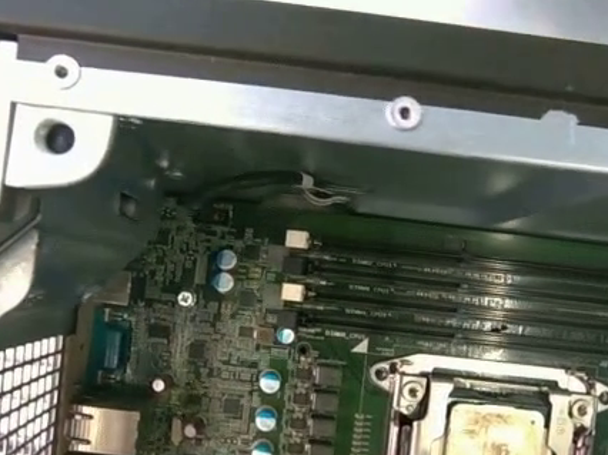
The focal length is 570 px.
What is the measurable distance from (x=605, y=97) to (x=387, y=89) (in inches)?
1.25

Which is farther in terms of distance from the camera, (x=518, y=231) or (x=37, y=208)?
(x=518, y=231)

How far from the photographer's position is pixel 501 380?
9.02 inches

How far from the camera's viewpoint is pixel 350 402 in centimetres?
22.7

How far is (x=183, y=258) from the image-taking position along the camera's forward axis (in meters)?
0.227

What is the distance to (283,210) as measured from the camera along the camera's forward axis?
23.0 cm

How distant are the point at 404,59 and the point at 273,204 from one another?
5.62 inches

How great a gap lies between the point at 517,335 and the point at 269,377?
10.3cm

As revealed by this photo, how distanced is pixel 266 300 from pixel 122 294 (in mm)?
58

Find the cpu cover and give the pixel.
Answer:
(407, 438)

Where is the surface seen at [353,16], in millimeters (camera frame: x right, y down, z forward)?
(7, -30, 84)

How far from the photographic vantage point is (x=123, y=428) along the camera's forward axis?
19.2cm

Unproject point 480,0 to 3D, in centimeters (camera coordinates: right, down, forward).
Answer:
(8.0, -10.3, 27.0)

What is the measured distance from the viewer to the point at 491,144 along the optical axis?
8.5 cm

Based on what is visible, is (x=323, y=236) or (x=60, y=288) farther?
(x=323, y=236)

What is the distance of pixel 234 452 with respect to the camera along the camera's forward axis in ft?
0.727

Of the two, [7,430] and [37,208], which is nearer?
[37,208]

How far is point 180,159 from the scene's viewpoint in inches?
6.28
